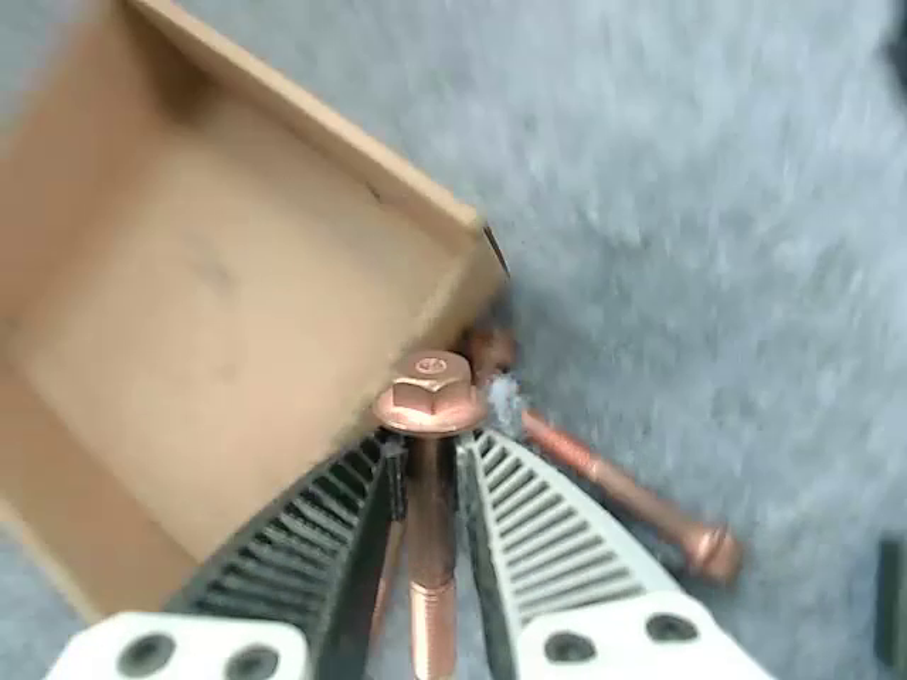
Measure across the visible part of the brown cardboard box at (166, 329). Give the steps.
Actual span: about 15.1 cm
Opposite edges: (21, 536), (324, 106)
Apparent span = sqrt((324 - 21)^2 + (536 - 106)^2) = 526 px
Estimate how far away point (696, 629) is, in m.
0.075
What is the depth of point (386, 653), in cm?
21.3
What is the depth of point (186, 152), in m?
0.266
